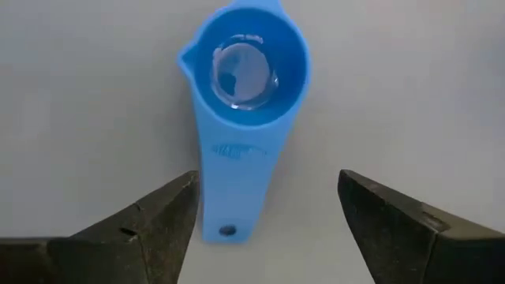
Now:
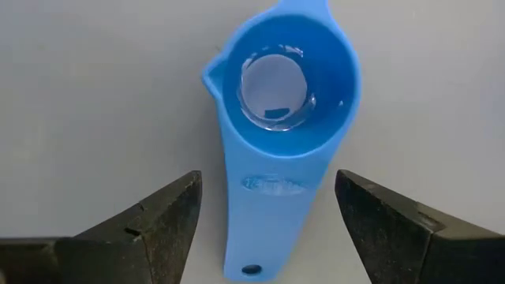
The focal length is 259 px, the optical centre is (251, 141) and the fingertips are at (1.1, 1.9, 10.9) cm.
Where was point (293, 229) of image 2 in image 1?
[261, 188]
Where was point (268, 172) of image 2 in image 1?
[235, 140]
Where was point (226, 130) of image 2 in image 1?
[198, 104]
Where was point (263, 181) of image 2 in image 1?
[231, 148]
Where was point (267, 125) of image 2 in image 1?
[238, 102]
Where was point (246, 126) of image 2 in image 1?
[217, 103]
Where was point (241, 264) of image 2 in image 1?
[219, 224]
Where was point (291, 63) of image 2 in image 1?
[255, 51]
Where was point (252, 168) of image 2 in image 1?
[222, 138]
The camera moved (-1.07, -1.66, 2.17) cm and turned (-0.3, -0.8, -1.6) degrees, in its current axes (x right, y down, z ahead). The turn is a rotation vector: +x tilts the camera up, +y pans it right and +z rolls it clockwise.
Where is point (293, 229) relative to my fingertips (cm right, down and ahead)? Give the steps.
In image 1: (261, 188)
Lens distortion: small
Without the rotation = (261, 188) rotated by (0.3, 0.8, 1.6) degrees = (263, 187)
Parallax in y = 187 - 229 = -42 px
Pixels from centre = 187 - 141 = 46 px
Depth = (focal length × move down - pixels from centre × move ahead) / parallax = (259 × (-1.66) - 46 × 2.17) / (-42) = (-429.94 - 99.82) / (-42) = -529.76 / (-42) = 12.6 cm
Right of the camera = (x - centre x) × depth / focal length = (293 - 251) × 12.6 / 259 = 2.0 cm
Down from the camera = (y - centre y) × depth / focal length = (229 - 141) × 12.6 / 259 = 4.3 cm
Offset = (right, down, depth) - fingertips = (2.0, 4.3, 12.6) - (1.1, 1.9, 10.9) = (0.9, 2.4, 1.7) cm
Would closing now pinch that exact spot? no
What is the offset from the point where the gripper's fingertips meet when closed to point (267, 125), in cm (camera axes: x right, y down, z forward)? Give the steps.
In image 1: (238, 102)
Lens distortion: small
Without the rotation = (238, 102) rotated by (0.3, 0.8, 1.6) degrees = (243, 100)
Parallax in y = 100 - 125 = -25 px
Pixels from centre = 100 - 141 = -41 px
Depth = (focal length × move down - pixels from centre × move ahead) / parallax = (259 × (-1.66) - (-41) × 2.17) / (-25) = (-429.94 - (-88.97)) / (-25) = -340.97 / (-25) = 13.6 cm
Right of the camera = (x - centre x) × depth / focal length = (267 - 251) × 13.6 / 259 = 0.8 cm
Down from the camera = (y - centre y) × depth / focal length = (125 - 141) × 13.6 / 259 = -0.8 cm
Offset = (right, down, depth) - fingertips = (0.8, -0.8, 13.6) - (1.1, 1.9, 10.9) = (-0.3, -2.7, 2.7) cm
Would closing now pinch that exact spot? no
